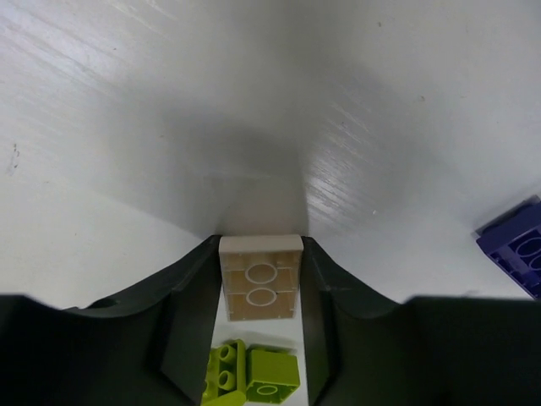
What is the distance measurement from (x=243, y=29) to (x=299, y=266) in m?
0.086

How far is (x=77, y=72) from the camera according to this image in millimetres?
99

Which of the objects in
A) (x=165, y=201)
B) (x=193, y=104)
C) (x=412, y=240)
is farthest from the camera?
(x=412, y=240)

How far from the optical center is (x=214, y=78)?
10.3 cm

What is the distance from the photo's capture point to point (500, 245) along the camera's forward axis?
0.145 meters

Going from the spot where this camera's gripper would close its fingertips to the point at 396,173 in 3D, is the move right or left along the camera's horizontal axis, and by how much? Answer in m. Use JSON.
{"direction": "right", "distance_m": 0.056}

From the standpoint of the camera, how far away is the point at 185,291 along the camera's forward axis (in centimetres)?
8.5

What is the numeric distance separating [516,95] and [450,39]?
3.5cm

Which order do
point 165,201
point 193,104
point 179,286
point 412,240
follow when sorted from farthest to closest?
point 412,240, point 165,201, point 193,104, point 179,286

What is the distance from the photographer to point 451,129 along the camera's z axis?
12.0 cm

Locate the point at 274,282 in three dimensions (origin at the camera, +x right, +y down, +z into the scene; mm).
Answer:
(2, 31, 137)

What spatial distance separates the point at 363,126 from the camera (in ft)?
0.383

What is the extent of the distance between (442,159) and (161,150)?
0.347 feet

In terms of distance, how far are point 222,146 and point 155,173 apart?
0.091 ft

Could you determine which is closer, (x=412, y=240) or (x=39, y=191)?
(x=39, y=191)

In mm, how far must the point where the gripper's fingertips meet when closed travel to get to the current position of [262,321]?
67

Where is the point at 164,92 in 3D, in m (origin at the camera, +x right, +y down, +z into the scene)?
(-0.034, -0.036, 0.105)

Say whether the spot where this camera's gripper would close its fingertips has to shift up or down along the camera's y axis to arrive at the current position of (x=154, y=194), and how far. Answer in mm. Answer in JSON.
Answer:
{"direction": "up", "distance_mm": 21}

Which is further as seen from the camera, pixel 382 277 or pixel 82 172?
pixel 382 277

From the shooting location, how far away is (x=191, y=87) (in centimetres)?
10.4

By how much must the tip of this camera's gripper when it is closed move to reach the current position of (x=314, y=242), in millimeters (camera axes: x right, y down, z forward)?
(23, -2, -16)

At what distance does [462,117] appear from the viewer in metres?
0.117

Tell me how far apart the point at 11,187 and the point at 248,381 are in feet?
0.515

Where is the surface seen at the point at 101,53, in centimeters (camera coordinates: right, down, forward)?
(-4.9, -4.5, 9.6)

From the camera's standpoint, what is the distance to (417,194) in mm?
138

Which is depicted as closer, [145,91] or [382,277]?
[145,91]

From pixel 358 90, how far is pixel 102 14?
0.257ft
